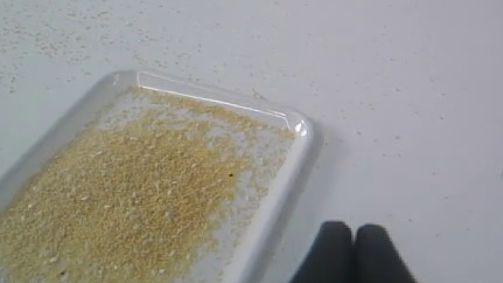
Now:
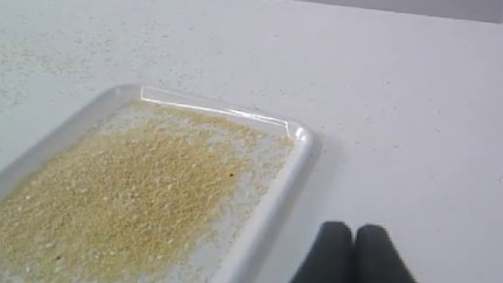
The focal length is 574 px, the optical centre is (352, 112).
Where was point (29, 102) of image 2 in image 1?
[25, 91]
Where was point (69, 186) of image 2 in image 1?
[69, 192]
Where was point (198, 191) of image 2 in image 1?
[199, 195]
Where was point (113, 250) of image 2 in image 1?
[116, 264]
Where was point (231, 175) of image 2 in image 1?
[231, 176]
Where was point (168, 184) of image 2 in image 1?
[168, 188]
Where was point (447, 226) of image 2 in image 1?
[447, 230]
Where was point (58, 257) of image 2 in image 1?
[63, 273]
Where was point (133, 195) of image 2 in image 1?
[134, 202]
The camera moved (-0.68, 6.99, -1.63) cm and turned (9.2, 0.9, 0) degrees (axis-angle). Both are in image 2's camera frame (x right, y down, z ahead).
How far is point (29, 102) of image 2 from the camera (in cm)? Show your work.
Same point in image 1: (25, 91)
Lens distortion: small
Without the rotation = (25, 91) rotated by (-9.2, -0.9, 0) degrees = (11, 184)
Parallax in y = 184 − 102 = 82 px
Pixels from centre = 184 − 112 = 72 px
Depth = (focal length × move down − pixels from centre × move ahead) ÷ parallax = (574 × 6.99 − 72 × (-1.63)) ÷ 82 = (4012.26 − (-117.36)) ÷ 82 = 4129.62 ÷ 82 = 50.4 cm
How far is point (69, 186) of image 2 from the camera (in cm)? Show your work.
Same point in image 1: (69, 192)
Lens distortion: small
Without the rotation = (69, 192) rotated by (-9.2, -0.9, 0) degrees = (47, 290)
Parallax in y = 290 − 186 = 104 px
Pixels from centre = 290 − 112 = 178 px
Depth = (focal length × move down − pixels from centre × move ahead) ÷ parallax = (574 × 6.99 − 178 × (-1.63)) ÷ 104 = (4012.26 − (-290.14)) ÷ 104 = 4302.4 ÷ 104 = 41.4 cm
